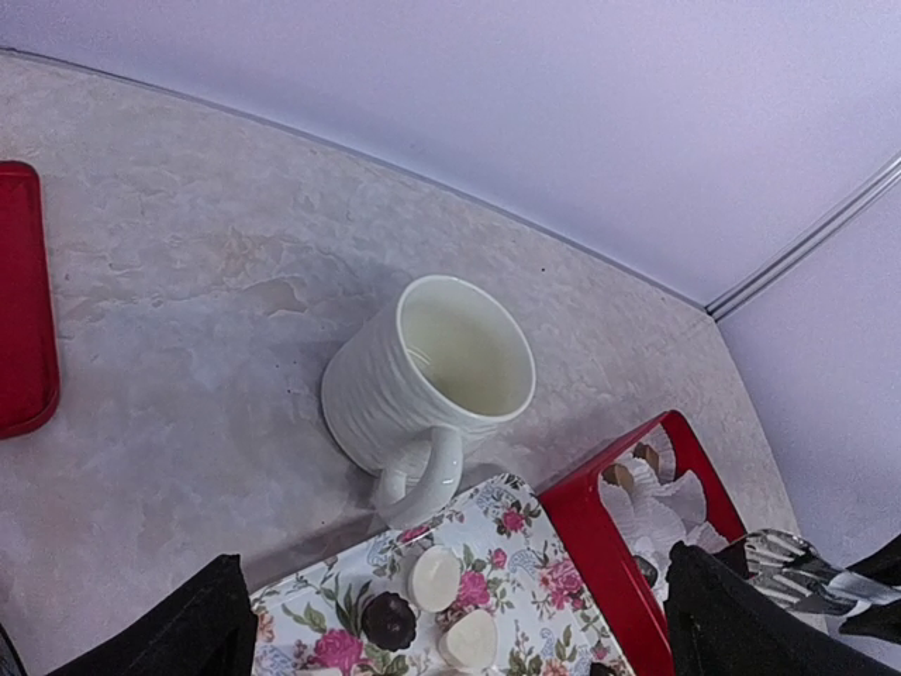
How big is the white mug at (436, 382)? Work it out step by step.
Physical span ≈ 12.1 cm
Endpoints: (357, 462), (507, 312)
Span in the image = √((507 - 357)² + (462 - 312)²) = 212 px
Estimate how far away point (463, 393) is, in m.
0.304
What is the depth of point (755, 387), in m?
0.806
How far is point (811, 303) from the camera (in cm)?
73.8
